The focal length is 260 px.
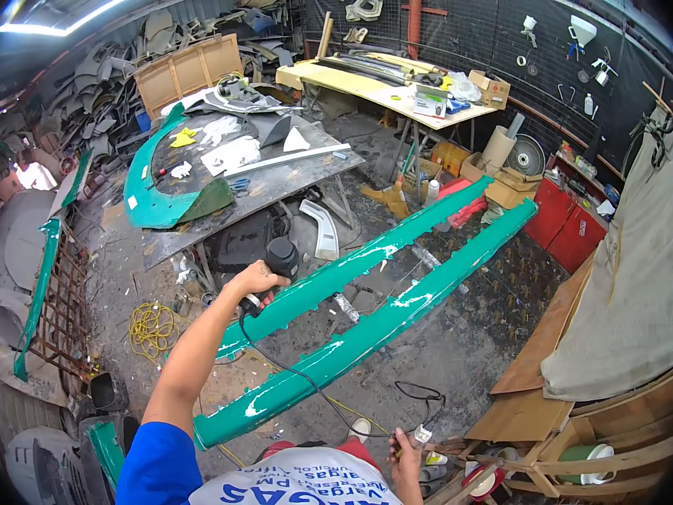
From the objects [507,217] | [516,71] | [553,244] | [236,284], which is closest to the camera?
[236,284]

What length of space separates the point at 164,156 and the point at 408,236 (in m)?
1.811

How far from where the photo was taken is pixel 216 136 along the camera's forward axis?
1620 millimetres

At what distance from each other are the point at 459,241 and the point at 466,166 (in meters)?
0.947

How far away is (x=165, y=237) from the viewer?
3.454ft

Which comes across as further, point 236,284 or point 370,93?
point 370,93

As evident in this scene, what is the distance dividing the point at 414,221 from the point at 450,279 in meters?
0.314

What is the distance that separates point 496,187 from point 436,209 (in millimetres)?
1351

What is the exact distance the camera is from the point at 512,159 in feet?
6.683

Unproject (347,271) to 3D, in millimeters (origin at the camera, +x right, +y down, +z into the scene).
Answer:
(41, 73, 998)

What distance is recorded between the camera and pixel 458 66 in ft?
6.600

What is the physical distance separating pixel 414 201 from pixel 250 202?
1.679 metres

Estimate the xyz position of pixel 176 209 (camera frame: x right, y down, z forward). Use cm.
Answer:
(-83.9, -22.7, 115.3)

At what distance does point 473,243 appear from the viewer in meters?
1.040

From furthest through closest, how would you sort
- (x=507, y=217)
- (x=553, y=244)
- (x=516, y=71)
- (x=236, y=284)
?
(x=553, y=244) > (x=516, y=71) > (x=507, y=217) > (x=236, y=284)

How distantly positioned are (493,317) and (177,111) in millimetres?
3409

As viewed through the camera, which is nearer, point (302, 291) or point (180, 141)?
point (302, 291)

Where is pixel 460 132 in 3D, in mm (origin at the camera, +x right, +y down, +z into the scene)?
(1417, -1368, 2489)

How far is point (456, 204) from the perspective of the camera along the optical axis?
47.29 inches

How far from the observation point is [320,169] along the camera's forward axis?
49.40 inches

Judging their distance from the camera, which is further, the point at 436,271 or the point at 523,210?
the point at 523,210

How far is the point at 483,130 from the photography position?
213.5 cm

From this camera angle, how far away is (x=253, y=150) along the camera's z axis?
4.647 ft
